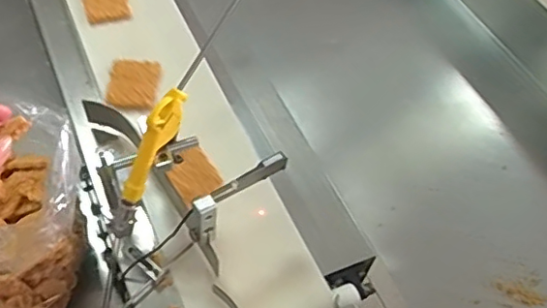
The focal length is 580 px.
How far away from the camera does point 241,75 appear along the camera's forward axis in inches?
34.23

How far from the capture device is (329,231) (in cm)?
72.6

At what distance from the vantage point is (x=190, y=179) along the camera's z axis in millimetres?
742

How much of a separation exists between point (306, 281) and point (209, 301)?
11.6 cm

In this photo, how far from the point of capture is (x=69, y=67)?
865mm

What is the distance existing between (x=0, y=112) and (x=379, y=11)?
87.1 cm

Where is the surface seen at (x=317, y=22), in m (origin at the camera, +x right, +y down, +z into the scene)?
(0.075, -0.235, 1.056)

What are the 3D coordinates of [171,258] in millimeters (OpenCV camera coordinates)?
(-122, 124, 671)

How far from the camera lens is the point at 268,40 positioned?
96.1cm

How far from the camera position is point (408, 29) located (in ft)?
3.826

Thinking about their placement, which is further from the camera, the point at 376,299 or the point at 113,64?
the point at 113,64

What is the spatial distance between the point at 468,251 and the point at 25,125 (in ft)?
1.802

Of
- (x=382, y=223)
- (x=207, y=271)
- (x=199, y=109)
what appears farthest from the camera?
(x=199, y=109)

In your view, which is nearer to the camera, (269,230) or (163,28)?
(269,230)

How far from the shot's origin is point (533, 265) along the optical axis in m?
0.735

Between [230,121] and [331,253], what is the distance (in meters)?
0.241

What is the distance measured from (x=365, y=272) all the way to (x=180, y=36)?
1.527 feet

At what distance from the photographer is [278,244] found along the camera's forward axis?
69.1cm

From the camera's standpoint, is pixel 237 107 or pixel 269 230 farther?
pixel 237 107

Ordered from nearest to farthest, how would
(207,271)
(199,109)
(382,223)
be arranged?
(207,271)
(382,223)
(199,109)

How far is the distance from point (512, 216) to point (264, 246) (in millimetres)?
337

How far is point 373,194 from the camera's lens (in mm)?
776

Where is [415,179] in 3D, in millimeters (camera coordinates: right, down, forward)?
(192, 36, 800)
